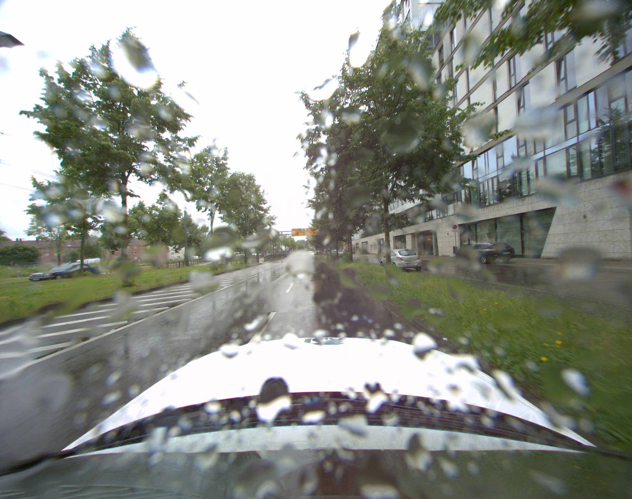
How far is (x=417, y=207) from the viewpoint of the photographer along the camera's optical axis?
1347 inches

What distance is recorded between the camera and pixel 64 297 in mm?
9251

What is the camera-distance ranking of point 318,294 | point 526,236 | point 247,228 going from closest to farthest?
point 526,236 < point 247,228 < point 318,294

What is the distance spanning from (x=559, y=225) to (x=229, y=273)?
928 inches

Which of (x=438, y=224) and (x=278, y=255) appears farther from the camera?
(x=278, y=255)

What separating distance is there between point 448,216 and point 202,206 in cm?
2710

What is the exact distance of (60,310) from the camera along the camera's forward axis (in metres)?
6.58

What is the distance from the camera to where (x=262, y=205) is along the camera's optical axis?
1150 inches

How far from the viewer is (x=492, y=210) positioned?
21.3 meters

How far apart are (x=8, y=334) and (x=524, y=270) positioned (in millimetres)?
18483

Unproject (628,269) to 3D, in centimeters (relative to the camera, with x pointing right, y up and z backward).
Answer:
(1285, -88, -987)

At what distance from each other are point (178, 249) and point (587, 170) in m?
69.1

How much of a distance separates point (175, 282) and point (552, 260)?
74.1 ft

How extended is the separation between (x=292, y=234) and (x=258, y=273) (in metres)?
37.4

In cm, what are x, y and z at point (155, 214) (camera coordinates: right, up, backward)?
(-2027, 410, -2914)

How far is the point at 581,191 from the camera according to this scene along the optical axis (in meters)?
14.3

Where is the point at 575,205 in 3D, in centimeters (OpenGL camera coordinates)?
(1581, 260, -1466)

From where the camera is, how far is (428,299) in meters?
5.03

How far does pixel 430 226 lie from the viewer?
3217 cm

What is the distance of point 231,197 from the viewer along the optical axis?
19.0 meters

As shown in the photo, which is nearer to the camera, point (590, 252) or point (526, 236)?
point (590, 252)

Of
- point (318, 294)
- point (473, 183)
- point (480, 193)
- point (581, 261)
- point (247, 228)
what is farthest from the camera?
point (318, 294)
